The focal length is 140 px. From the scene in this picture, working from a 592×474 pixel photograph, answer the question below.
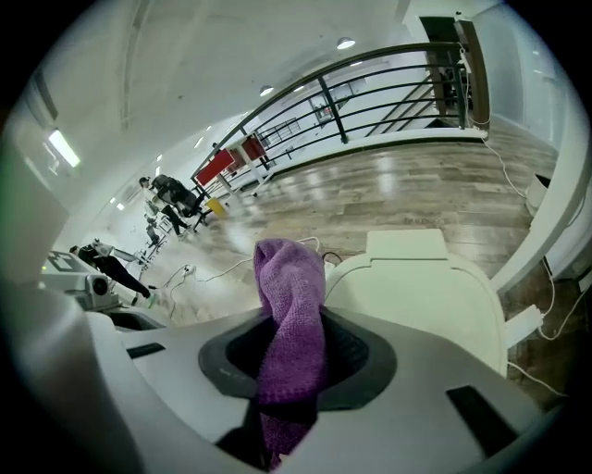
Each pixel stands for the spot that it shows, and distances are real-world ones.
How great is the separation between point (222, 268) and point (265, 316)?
1184 millimetres

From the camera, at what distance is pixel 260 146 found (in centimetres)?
186.0

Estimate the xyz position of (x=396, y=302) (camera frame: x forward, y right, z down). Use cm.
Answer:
(11.1, 9.3, 6.0)

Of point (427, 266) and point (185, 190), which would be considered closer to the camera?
point (427, 266)

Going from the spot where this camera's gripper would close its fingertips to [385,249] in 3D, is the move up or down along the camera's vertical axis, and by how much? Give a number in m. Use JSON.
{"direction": "up", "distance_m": 0.040}

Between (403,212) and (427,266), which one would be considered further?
(403,212)

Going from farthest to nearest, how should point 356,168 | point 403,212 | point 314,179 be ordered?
point 314,179 → point 356,168 → point 403,212

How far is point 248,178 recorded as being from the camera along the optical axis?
8.674ft

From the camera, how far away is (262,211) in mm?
1440

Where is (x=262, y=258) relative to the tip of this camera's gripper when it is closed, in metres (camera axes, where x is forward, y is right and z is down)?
(0.017, -0.026, -0.035)

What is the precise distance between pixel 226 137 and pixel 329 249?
2.674 meters

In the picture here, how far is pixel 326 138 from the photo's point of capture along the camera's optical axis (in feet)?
5.085

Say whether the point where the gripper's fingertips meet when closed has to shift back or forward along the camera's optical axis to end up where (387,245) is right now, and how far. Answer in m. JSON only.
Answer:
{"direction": "forward", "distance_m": 0.054}

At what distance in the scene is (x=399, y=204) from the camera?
680 mm

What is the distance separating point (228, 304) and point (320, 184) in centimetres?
120.9

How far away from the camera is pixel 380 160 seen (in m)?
1.083

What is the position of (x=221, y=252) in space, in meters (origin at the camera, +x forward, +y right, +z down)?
(1.280, -0.766, 0.130)

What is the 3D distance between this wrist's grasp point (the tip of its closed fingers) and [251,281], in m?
0.797

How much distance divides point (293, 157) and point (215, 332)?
2.518 m

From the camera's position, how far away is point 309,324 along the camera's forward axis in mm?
75

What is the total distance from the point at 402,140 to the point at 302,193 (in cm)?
123.2

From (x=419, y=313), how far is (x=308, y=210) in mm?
992

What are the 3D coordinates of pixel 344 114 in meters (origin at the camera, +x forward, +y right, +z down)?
(1.229, 0.518, -1.415)

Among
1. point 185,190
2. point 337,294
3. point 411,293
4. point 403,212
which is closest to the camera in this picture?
point 411,293

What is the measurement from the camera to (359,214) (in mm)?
778

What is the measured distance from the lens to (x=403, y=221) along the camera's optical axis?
0.600 meters

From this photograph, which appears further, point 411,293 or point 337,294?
point 337,294
